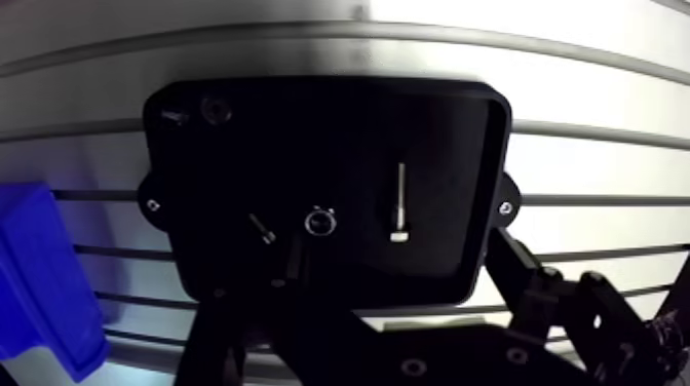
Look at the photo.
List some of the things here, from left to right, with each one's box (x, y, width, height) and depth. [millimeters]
1. blue plastic bin: [0, 183, 109, 199]; 226 mm
2. black plastic tray: [144, 77, 367, 231]; 228 mm
3. small metal screw: [161, 110, 28, 16]; 204 mm
4. small metal screw: [201, 98, 31, 27]; 206 mm
5. small metal screw: [248, 214, 28, 30]; 239 mm
6. small metal screw: [390, 162, 20, 80]; 225 mm
7. small metal screw: [499, 201, 14, 15]; 228 mm

